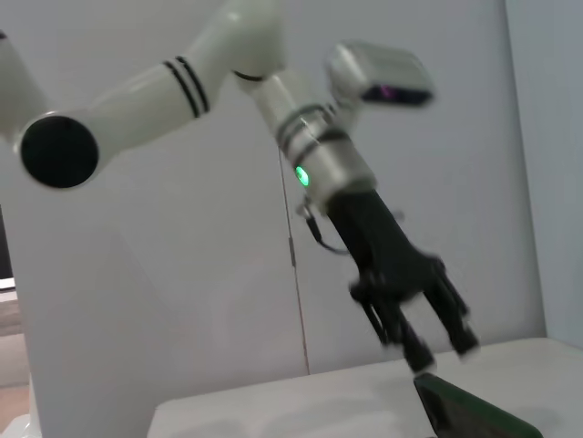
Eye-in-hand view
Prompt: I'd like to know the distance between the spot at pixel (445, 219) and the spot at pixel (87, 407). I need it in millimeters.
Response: 614

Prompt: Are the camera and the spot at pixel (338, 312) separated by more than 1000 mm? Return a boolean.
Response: false

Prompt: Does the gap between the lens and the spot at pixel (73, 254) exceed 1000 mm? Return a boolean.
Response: false

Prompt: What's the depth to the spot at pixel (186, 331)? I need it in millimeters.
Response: 835

